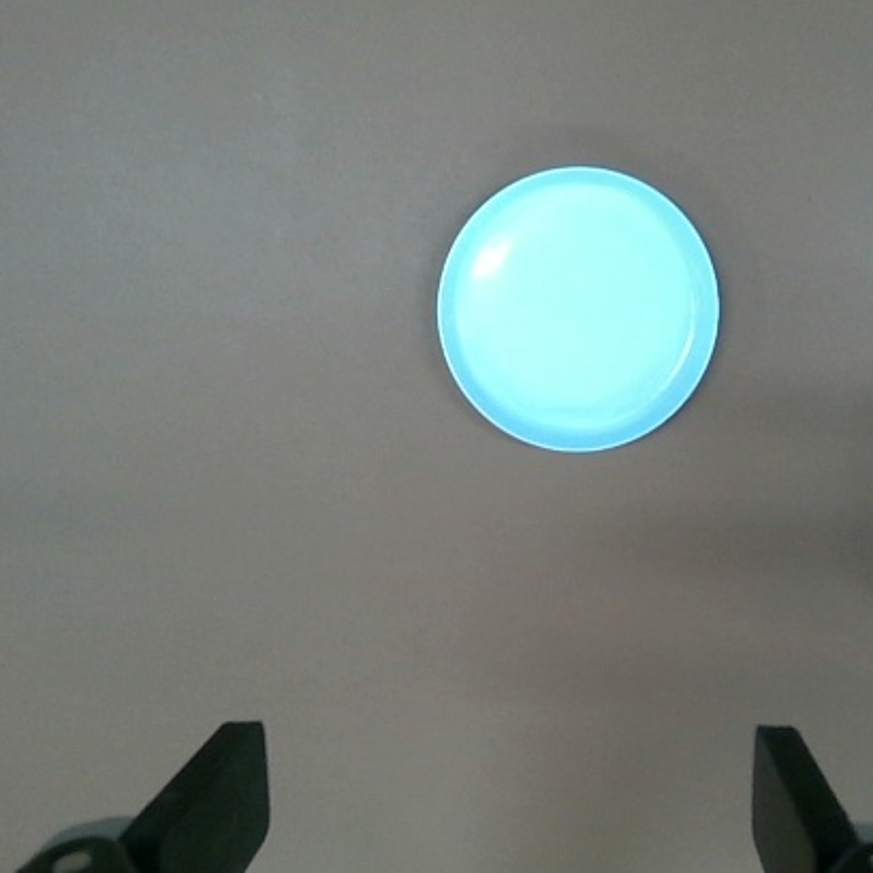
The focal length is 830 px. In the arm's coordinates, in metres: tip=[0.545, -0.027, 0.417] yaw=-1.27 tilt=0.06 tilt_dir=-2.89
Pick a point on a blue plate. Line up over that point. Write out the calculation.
Blue plate: at (577, 302)
Spot straight below the gripper: (549, 456)
Offset right in the picture: about 0.021 m
Offset up in the picture: about 0.107 m
Picture right, in the arm's axes = (cos(yaw), sin(yaw)) = (cos(-1.27), sin(-1.27)) = (0.296, -0.955)
Picture up, in the arm's axes = (-sin(yaw), cos(yaw)) = (0.955, 0.296)
Move = offset right * picture right + offset up * picture up = 0.021 * (0.296, -0.955) + 0.107 * (0.955, 0.296) = (0.108, 0.012) m
Goal = tip + move = (0.545, -0.027) + (0.108, 0.012) = (0.653, -0.015) m
Length of the move = sqrt(0.108^2 + 0.012^2) = 0.109 m
Lined up to begin with (within 0.02 m)? 0.109 >= 0.02, so no
